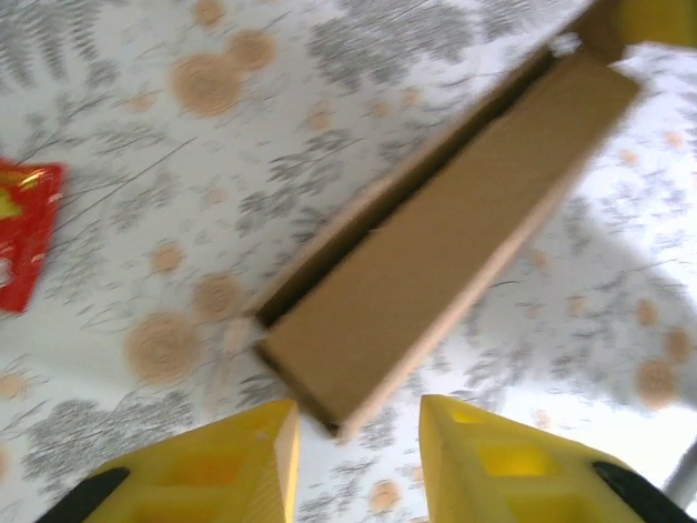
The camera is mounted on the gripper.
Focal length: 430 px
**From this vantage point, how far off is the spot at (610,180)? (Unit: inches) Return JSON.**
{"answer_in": 14.1}

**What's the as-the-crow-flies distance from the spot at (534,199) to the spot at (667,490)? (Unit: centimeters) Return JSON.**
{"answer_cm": 30.3}

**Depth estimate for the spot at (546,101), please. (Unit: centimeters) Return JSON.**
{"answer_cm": 17.8}

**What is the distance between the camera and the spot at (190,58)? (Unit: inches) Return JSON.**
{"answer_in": 11.3}

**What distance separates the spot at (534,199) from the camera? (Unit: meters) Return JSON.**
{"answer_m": 0.162}

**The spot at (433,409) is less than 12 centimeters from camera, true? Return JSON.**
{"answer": true}

